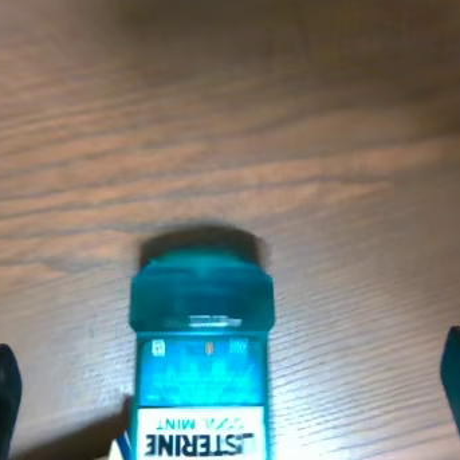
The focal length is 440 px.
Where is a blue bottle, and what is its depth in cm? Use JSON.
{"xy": [203, 284], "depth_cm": 22.5}
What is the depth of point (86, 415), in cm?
25.5
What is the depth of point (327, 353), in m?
0.262
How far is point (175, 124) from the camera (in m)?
0.252
